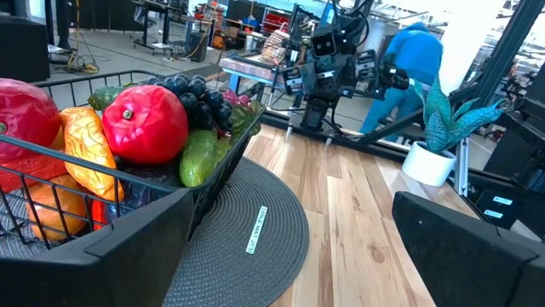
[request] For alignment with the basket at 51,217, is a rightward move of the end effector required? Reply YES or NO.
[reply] NO
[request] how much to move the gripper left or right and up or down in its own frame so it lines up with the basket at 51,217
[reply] It's 20.4 cm to the left and 7.6 cm down.
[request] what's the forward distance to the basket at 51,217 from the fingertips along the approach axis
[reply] About 10.7 cm, forward only.
